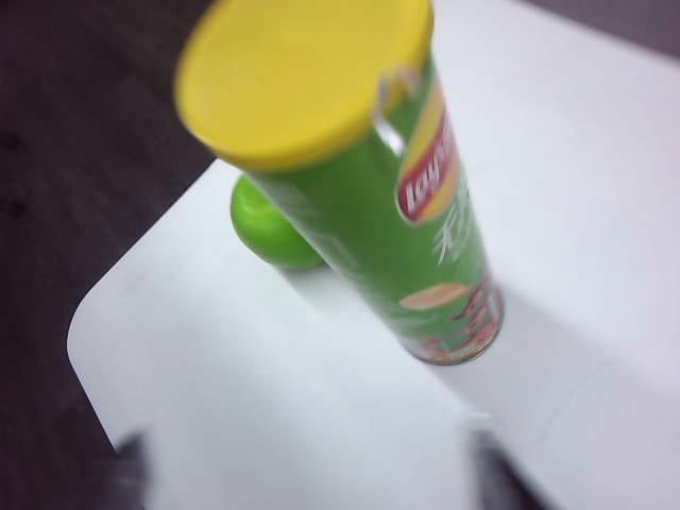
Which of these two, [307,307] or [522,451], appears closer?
[522,451]

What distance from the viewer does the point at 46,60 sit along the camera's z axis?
2231 millimetres

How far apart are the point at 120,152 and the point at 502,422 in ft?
5.685

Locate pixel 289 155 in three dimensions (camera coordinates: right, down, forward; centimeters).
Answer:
(-1.4, -2.4, 11.9)

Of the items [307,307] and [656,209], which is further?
[307,307]

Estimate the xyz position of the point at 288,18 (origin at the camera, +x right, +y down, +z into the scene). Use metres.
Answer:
(-0.017, -0.067, 0.139)

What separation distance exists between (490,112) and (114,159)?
1628 millimetres

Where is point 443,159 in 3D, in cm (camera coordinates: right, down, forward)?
(3.0, -2.9, 14.9)

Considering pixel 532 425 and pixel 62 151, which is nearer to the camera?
pixel 532 425

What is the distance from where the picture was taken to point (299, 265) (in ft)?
1.037

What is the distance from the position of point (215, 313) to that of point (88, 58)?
2.174m

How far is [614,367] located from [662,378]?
22mm

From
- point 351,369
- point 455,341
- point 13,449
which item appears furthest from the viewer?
point 13,449

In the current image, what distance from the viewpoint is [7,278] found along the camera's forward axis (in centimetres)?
161.5

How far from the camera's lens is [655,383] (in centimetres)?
24.5

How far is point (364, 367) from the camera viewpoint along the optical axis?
0.304m

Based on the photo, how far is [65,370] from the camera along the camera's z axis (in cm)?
134.5

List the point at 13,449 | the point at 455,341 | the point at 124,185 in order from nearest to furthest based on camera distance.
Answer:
the point at 455,341 < the point at 13,449 < the point at 124,185

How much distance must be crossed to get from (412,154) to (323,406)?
0.210 meters

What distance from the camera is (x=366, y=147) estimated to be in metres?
0.122

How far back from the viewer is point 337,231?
0.497 feet

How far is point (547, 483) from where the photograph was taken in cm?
24.2

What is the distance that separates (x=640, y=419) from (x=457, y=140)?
21.2 cm
